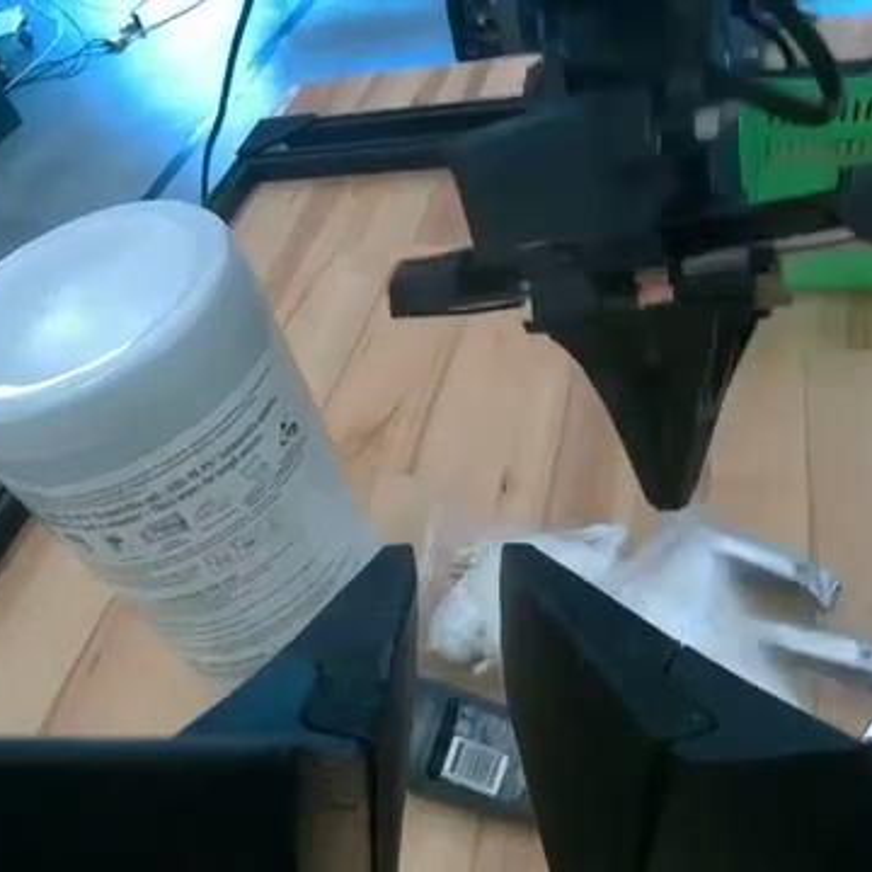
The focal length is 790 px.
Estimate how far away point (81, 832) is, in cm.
3.5
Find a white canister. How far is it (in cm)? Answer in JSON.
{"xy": [117, 388], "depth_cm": 21.4}
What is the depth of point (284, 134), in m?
0.740
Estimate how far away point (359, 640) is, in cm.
7.4
